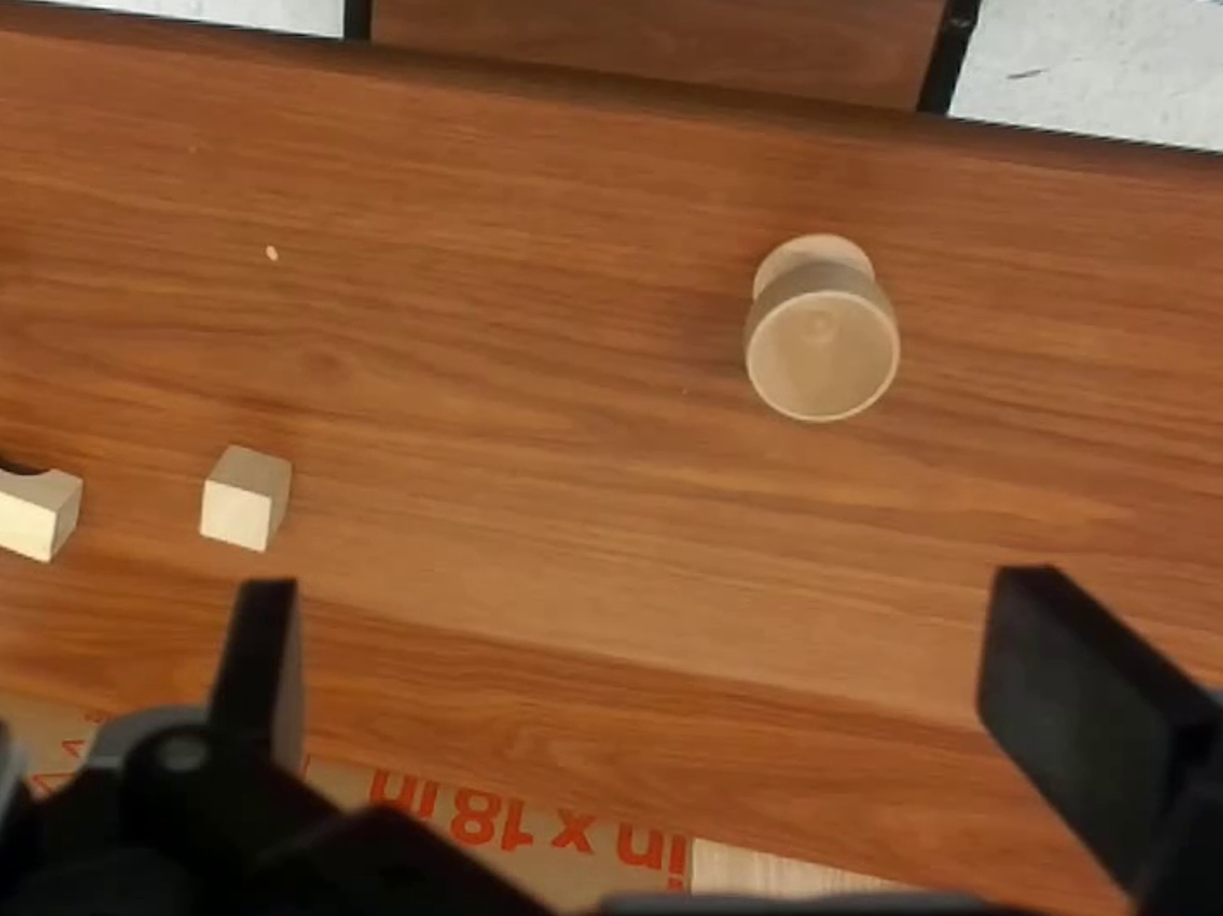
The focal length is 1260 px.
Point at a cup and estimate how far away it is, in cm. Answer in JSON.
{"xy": [824, 355], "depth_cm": 40.4}
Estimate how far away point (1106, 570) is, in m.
0.486
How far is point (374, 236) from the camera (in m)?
0.484
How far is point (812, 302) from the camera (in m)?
0.398
